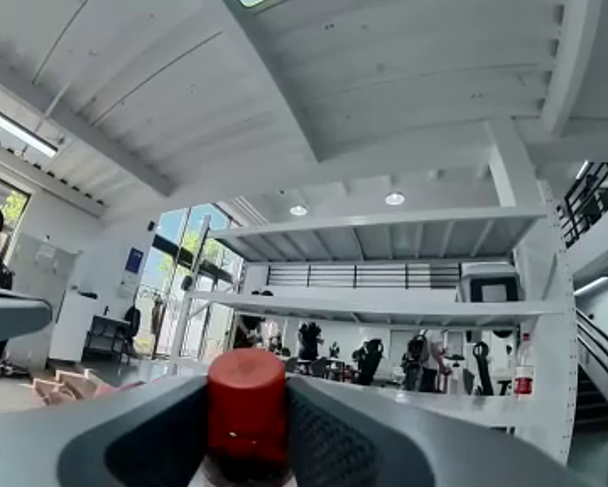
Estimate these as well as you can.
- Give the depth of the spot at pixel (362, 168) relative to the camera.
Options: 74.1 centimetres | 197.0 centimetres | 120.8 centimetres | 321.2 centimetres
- 197.0 centimetres
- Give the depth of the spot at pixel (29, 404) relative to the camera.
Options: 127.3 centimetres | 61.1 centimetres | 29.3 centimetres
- 127.3 centimetres
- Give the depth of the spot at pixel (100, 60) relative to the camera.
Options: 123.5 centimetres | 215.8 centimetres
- 123.5 centimetres
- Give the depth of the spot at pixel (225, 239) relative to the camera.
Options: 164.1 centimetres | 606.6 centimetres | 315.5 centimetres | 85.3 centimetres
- 164.1 centimetres
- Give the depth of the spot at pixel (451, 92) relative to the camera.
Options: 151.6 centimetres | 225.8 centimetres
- 151.6 centimetres
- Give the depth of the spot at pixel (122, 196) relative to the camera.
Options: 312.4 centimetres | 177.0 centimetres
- 312.4 centimetres
